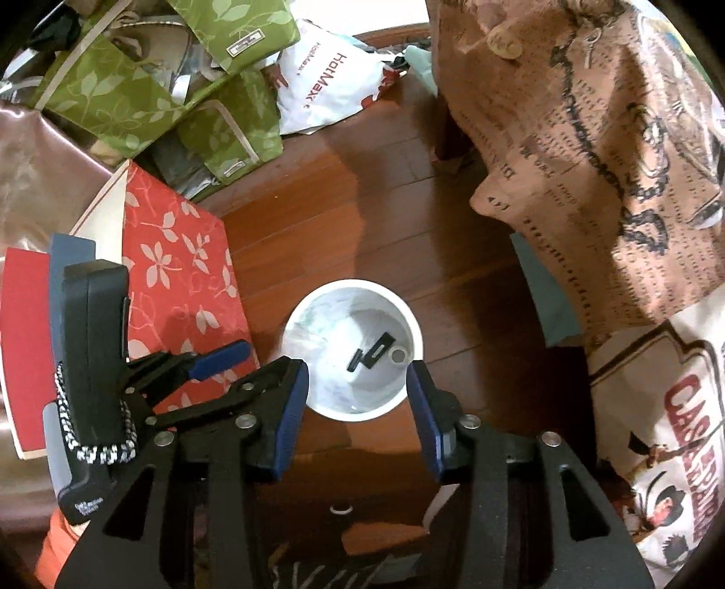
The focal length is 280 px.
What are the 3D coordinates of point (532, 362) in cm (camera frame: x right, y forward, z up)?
(34.8, 45.6, -12.2)

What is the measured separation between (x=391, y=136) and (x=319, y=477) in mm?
797

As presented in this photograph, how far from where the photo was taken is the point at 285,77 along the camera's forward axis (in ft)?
1.68

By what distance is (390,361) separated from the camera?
0.49m

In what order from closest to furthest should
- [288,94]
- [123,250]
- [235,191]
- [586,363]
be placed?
[123,250] < [586,363] < [288,94] < [235,191]

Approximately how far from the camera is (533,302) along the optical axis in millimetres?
472

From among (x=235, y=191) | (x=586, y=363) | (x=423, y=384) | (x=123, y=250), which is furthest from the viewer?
(x=235, y=191)

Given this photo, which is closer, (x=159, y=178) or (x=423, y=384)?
(x=423, y=384)

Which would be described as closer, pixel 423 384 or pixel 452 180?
pixel 423 384

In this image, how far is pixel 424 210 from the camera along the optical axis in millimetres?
549

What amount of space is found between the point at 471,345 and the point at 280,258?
0.43 metres

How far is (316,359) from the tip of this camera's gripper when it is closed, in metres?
0.34

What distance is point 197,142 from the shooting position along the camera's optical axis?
489mm

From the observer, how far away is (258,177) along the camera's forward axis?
0.65 metres

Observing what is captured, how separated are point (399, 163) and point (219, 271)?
0.46 m

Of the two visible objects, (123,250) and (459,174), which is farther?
(459,174)

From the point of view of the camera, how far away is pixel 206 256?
0.51m

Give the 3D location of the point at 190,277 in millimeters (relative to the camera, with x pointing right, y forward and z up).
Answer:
(-288, 432, 39)

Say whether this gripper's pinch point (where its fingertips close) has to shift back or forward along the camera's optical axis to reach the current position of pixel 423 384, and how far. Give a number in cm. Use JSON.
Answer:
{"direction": "back", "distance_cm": 3.2}

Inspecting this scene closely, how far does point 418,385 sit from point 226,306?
506 millimetres

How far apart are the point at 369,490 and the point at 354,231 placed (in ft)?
1.77

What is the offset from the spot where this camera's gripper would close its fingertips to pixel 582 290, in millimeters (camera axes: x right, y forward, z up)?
(204, 60, 45)

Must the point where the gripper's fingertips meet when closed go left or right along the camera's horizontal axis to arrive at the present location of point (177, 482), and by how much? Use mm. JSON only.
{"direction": "left", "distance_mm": 48}

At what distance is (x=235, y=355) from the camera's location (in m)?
0.20

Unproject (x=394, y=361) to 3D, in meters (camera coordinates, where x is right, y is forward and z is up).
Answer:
(0.073, 0.487, -0.109)

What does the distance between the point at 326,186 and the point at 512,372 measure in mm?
559

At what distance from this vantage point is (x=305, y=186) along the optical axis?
61.5cm
